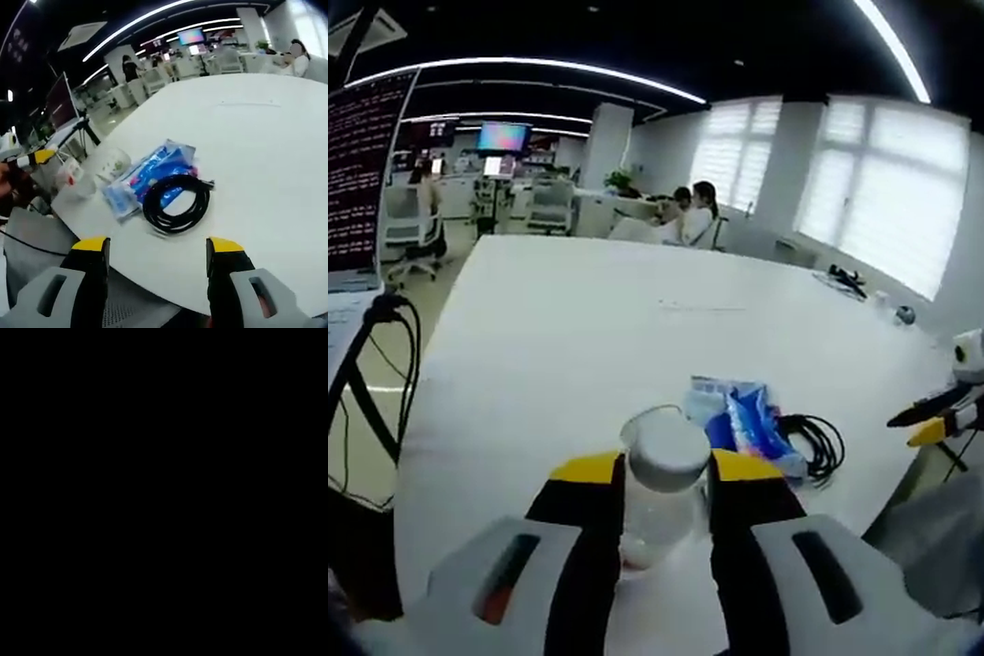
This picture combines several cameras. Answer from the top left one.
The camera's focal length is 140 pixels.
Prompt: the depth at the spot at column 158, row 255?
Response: 0.19 m

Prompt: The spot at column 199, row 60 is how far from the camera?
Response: 2.94 m

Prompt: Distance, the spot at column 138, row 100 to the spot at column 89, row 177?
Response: 3.52 m

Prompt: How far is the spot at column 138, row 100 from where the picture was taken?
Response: 3.42 m

